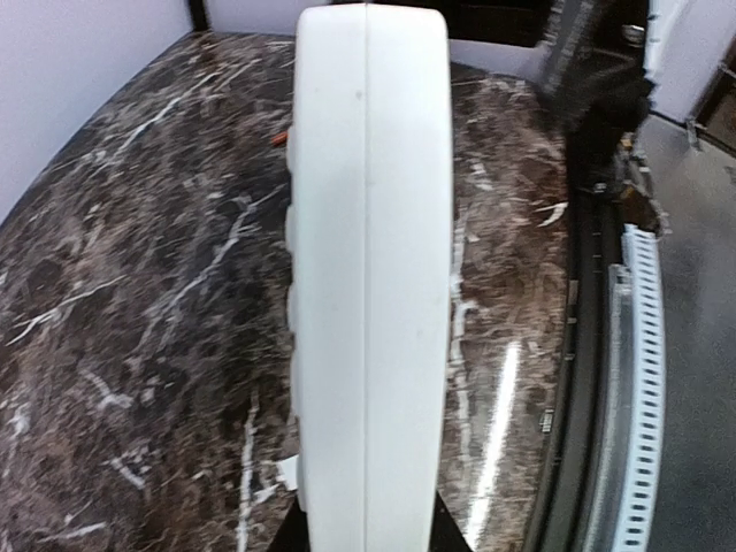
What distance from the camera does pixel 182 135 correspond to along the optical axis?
1.525ft

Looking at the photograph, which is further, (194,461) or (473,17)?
(194,461)

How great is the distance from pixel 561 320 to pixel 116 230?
47.5 cm

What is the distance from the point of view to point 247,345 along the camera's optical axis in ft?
1.06

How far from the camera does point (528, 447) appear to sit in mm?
280

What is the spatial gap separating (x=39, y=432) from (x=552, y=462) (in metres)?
0.46

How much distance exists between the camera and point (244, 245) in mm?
375

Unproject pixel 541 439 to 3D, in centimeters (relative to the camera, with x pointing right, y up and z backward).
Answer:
(15.0, -13.3, -28.3)

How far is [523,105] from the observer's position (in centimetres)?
51.1

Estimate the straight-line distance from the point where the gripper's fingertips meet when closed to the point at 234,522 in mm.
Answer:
226

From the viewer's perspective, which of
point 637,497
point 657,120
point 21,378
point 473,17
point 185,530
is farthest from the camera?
point 657,120

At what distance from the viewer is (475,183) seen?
421mm

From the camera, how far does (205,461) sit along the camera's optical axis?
27.2cm

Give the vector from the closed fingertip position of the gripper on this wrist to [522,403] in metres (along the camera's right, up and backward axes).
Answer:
(0.134, -0.050, -0.206)

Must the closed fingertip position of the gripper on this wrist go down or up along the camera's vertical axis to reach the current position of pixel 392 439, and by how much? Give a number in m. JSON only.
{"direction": "up", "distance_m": 0.032}

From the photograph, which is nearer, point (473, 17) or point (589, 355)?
point (473, 17)

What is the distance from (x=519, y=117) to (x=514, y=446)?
430mm

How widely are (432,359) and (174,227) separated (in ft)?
1.31

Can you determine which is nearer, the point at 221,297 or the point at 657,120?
the point at 221,297

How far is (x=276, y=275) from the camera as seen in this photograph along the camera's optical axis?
0.36 metres

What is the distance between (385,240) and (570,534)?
90 mm

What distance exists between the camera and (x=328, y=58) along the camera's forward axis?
43 millimetres

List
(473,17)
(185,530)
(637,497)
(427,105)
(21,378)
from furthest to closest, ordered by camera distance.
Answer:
(21,378), (637,497), (473,17), (185,530), (427,105)

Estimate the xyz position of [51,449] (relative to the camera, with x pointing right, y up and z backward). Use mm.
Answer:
(-283, -157, -262)

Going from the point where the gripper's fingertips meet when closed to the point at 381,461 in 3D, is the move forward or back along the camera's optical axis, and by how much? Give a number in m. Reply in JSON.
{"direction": "back", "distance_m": 0.042}

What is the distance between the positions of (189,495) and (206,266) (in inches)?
12.01

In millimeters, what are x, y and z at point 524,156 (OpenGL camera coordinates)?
(209, 151, -450)
